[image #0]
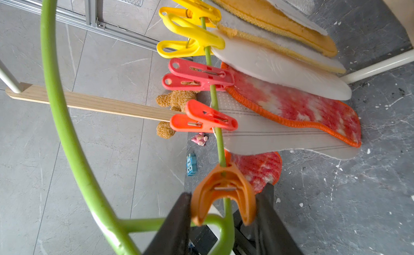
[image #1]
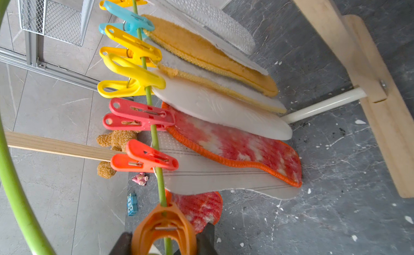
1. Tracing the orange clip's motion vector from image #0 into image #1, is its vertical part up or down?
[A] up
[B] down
B
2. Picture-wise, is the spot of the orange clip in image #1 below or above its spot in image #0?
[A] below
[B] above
A
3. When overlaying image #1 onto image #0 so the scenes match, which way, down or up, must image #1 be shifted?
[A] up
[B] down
A
